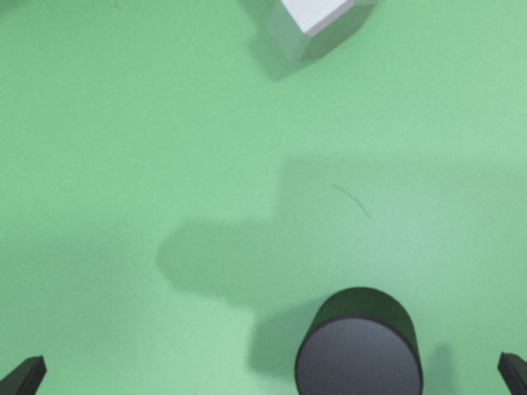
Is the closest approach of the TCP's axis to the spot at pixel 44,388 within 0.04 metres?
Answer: No.
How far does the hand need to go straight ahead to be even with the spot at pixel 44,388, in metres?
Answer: The spot at pixel 44,388: 0.035 metres.
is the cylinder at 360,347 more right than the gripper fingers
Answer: Yes.
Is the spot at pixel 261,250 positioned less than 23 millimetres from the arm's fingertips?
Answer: No.
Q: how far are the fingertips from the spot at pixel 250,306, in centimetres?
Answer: Close to 3.5 centimetres.
